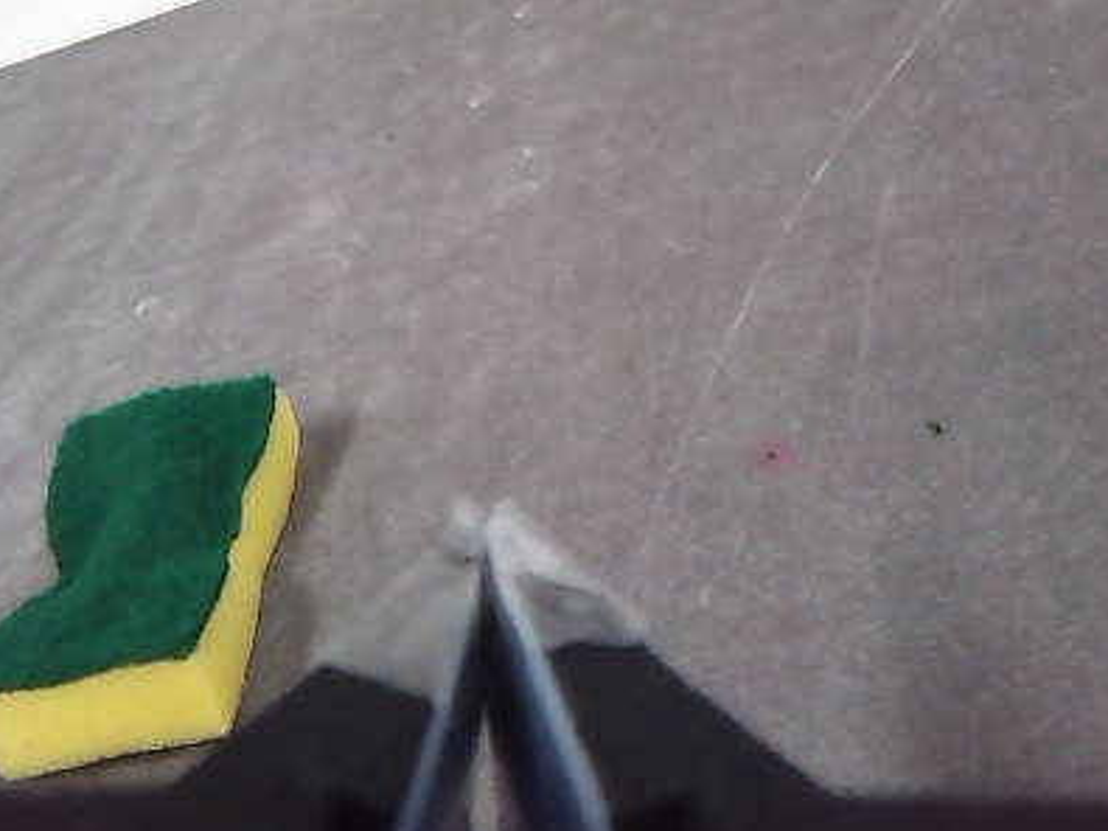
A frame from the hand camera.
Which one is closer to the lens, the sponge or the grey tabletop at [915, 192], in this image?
the sponge
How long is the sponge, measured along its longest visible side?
110 millimetres
